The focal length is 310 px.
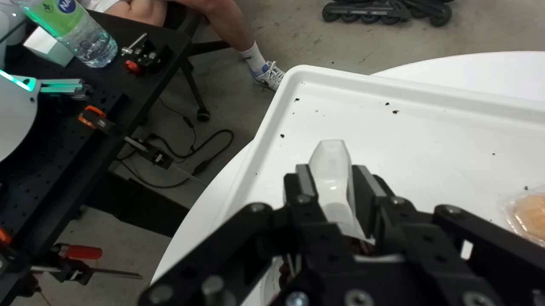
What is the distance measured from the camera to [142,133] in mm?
1662

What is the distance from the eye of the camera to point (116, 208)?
0.583m

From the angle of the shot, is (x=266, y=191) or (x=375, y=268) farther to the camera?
(x=266, y=191)

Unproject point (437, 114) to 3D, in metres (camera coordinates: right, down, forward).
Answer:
(0.228, -0.053, 0.431)

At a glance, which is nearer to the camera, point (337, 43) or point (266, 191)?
point (266, 191)

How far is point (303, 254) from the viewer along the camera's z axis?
0.098 meters

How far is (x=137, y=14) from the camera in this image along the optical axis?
3.363 ft

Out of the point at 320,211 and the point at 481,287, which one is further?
the point at 320,211

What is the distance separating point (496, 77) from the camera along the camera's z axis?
1.468 feet

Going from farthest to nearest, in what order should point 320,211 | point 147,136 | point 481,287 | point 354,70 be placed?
point 147,136 > point 354,70 > point 320,211 > point 481,287

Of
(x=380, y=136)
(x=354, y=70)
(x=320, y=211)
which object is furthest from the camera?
(x=354, y=70)

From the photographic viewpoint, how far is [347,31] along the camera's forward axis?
1.565 m

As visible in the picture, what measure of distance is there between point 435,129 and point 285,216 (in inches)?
14.57

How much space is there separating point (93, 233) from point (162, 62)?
1.295m

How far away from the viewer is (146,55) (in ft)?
1.621

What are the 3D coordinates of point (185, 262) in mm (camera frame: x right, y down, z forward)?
(-26, 33, 94)

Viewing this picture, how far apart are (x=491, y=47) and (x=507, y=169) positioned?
122.6 centimetres

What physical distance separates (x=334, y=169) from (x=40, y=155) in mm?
470

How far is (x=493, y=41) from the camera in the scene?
1.321 metres

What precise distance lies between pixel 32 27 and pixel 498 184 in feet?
2.591

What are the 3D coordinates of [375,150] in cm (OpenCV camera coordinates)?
(14.4, -0.4, 43.4)

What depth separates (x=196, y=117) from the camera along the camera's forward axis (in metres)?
1.595

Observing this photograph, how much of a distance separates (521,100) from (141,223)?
0.671m
